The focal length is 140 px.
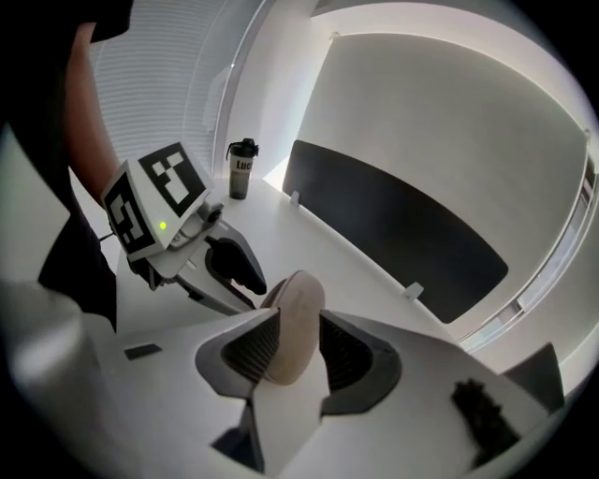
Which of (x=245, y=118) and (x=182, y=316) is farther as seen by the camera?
(x=245, y=118)

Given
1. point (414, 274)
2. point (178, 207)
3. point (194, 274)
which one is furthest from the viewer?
point (414, 274)

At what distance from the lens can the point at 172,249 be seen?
9.7 centimetres

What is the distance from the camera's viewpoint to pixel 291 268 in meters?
0.313

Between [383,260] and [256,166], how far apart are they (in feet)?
2.581

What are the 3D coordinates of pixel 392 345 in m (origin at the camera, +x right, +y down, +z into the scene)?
(0.038, 0.045, 0.044)

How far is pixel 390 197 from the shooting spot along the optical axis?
0.329m

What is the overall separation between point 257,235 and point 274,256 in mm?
86

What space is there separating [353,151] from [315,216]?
33.3 cm

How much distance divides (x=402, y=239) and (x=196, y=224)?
0.426 m

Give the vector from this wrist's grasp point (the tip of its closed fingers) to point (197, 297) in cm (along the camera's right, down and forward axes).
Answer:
(-9.8, 0.6, 1.2)

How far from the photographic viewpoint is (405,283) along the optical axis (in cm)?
34.2

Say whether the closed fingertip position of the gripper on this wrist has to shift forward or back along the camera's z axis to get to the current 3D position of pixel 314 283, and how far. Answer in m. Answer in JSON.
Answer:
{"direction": "forward", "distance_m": 0.082}

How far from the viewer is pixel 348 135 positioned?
1.712ft

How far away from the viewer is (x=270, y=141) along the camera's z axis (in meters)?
0.696

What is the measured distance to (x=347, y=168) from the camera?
0.394 m

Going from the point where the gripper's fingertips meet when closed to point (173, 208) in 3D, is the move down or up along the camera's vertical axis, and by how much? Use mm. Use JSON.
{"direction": "up", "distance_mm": 76}

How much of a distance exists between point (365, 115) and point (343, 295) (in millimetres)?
678

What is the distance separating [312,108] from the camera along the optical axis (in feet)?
1.953

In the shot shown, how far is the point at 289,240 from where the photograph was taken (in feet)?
1.286

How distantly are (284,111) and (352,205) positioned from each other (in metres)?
0.671

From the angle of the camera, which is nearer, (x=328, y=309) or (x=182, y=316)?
(x=182, y=316)

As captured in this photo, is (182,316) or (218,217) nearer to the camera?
(218,217)

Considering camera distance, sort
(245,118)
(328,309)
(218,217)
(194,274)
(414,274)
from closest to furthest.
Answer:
(194,274) < (218,217) < (328,309) < (414,274) < (245,118)

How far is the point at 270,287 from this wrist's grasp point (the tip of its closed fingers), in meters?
0.167

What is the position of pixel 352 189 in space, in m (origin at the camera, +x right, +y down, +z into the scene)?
(0.153, -0.150, 0.402)

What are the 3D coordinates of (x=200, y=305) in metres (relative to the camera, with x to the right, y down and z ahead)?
(-0.166, 0.110, 0.191)
